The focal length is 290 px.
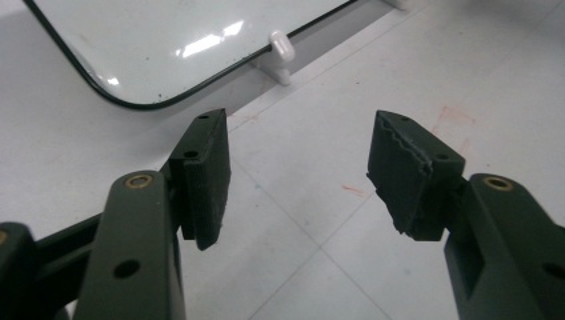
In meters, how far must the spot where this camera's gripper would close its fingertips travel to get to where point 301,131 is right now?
0.093

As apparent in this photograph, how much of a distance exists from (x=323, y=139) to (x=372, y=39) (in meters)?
0.125

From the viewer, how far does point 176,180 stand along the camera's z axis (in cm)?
8.3

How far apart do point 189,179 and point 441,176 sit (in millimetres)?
71

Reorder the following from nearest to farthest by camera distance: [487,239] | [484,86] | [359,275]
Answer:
[487,239] < [359,275] < [484,86]

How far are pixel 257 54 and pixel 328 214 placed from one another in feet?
0.370

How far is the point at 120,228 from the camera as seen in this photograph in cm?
6.0

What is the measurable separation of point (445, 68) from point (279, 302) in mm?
231

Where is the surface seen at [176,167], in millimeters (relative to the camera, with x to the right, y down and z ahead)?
(-30, 2, 81)

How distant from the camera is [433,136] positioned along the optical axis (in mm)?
93

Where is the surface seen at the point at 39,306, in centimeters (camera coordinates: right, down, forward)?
(-5.3, 3.2, 6.2)

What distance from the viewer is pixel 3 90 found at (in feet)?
0.647

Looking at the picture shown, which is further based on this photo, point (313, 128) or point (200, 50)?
point (313, 128)

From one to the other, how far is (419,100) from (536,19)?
0.209 m

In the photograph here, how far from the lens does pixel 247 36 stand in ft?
0.613

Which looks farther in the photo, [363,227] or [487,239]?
[363,227]

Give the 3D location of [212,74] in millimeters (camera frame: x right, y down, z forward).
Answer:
(-43, -52, 176)

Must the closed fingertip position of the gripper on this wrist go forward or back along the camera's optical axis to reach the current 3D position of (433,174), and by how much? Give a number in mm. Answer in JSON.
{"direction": "back", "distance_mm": 27}

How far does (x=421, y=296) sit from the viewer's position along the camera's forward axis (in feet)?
0.486

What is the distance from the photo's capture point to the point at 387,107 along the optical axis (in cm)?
21.7

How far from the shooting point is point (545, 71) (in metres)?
0.260

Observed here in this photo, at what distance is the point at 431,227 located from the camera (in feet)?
0.287

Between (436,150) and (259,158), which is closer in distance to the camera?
(436,150)

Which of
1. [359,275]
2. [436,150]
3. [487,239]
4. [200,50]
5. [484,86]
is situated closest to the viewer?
[487,239]

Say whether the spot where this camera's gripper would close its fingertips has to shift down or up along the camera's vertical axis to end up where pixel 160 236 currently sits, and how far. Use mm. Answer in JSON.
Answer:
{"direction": "down", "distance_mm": 20}

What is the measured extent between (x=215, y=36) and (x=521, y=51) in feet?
0.938

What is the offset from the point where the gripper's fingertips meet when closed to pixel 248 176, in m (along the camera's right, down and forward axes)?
(-0.026, 0.015, 0.069)
